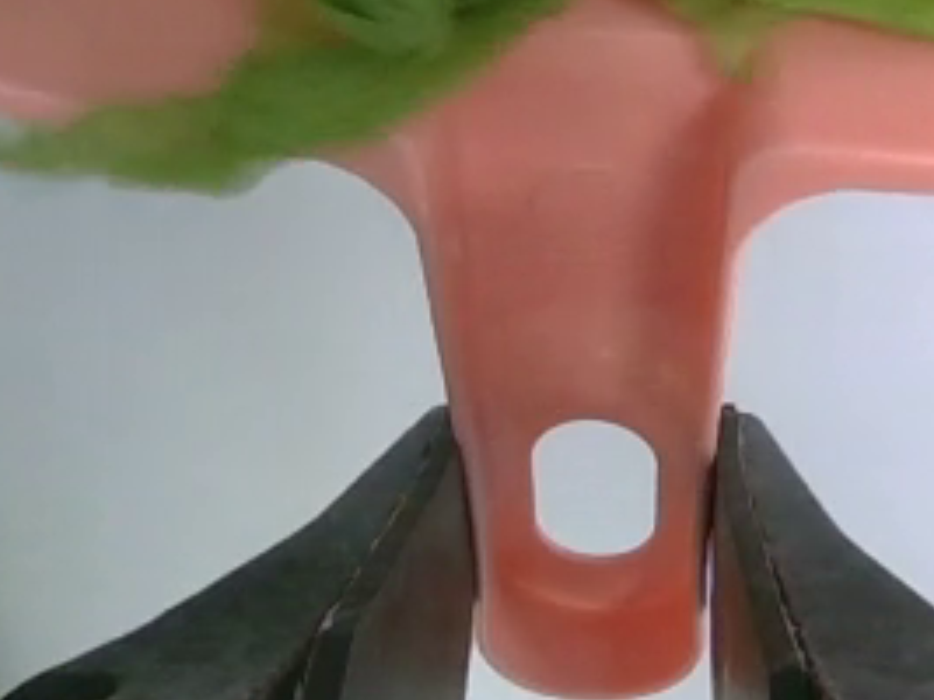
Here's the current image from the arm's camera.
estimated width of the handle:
1.0 in
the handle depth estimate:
4.8 in
